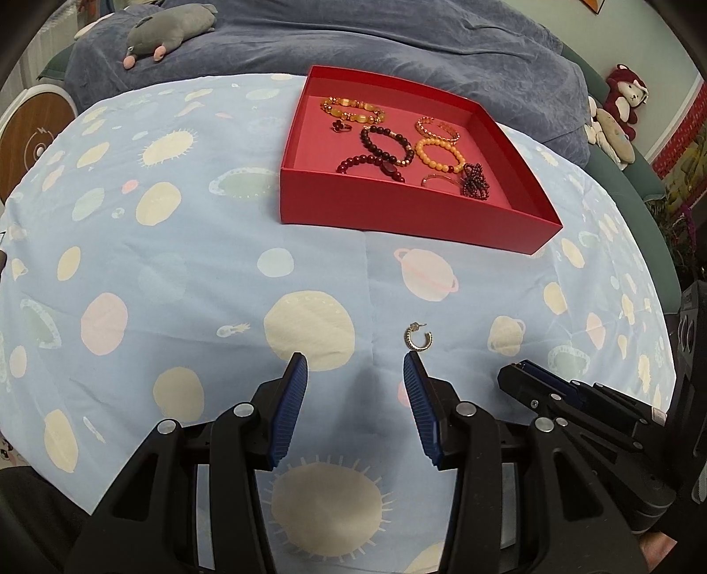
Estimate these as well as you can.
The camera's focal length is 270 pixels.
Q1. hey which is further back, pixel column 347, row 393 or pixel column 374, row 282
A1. Pixel column 374, row 282

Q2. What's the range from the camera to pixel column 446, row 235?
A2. Roughly 20.6 centimeters

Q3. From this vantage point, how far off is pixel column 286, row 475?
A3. Roughly 11.6 centimeters

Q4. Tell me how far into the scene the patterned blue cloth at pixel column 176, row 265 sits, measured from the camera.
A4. Roughly 15.7 centimeters

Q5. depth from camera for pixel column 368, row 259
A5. Roughly 18.9 centimeters

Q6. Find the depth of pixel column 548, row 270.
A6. Roughly 22.9 centimeters

